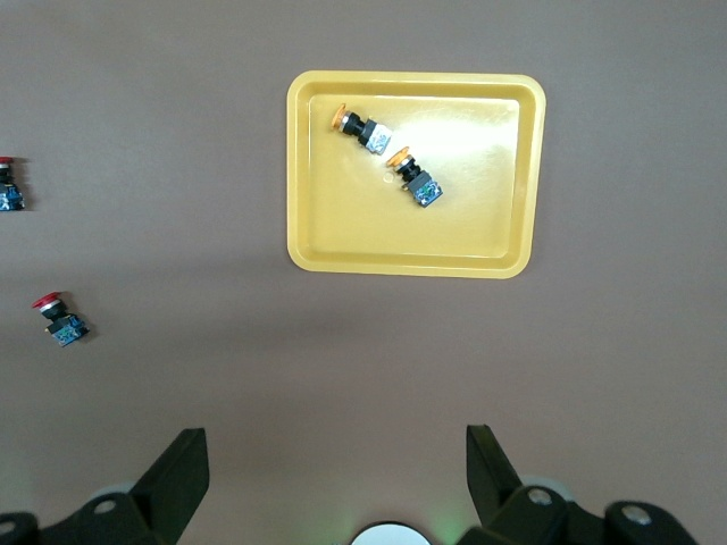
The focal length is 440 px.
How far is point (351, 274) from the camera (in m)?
0.640
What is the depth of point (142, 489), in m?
0.115
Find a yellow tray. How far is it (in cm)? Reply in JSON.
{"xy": [470, 127], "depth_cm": 59.2}
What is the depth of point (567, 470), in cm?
68.2
